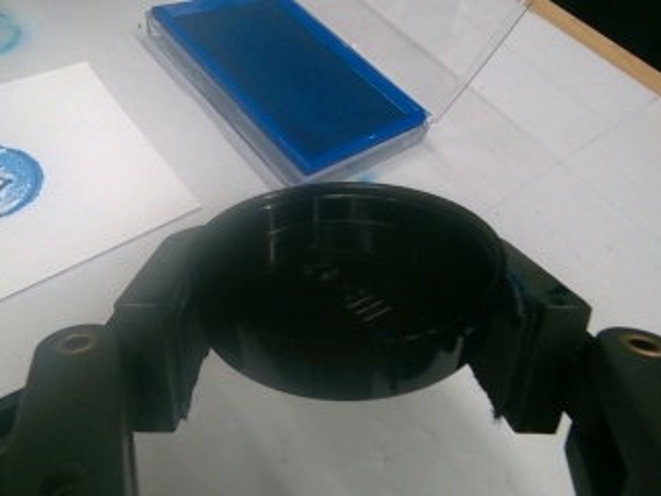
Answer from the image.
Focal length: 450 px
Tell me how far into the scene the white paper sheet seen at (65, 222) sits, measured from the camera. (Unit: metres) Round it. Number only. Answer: 0.16
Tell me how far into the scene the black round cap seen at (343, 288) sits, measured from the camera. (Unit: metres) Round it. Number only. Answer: 0.11
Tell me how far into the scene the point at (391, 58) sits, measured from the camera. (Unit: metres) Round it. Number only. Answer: 0.29
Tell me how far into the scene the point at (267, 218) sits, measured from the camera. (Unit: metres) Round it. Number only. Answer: 0.12
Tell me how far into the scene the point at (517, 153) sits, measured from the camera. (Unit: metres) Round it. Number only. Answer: 0.26
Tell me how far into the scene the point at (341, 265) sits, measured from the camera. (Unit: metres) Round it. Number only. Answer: 0.12
